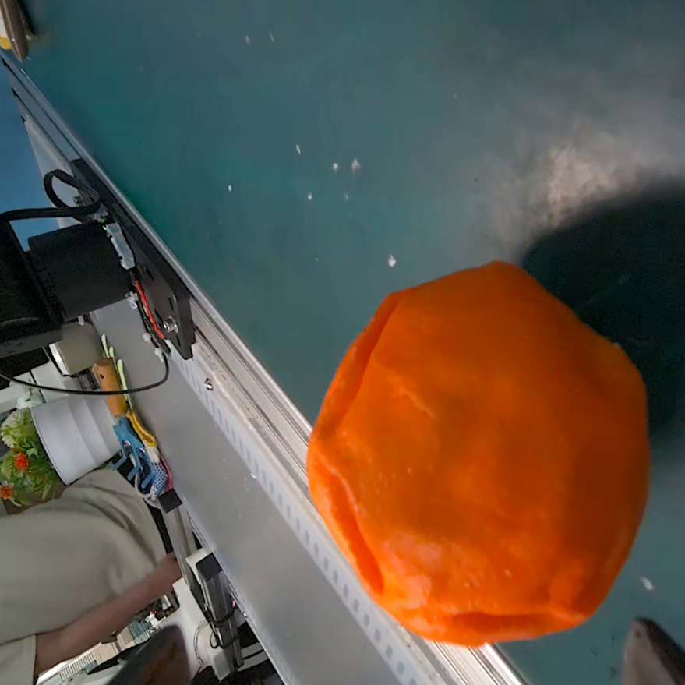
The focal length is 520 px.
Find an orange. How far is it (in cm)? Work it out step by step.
Location: (478, 442)
Edges: (347, 353), (618, 573)
Apparent size = sqrt((618 - 347)^2 + (573 - 353)^2) = 349 px
Real size ≈ 6.1 cm
Distance = focal length * real size / apparent size = 520 * 6.1 / 349 = 9.1 cm
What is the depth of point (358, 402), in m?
0.098
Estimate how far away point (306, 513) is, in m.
0.348
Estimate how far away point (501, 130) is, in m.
0.128
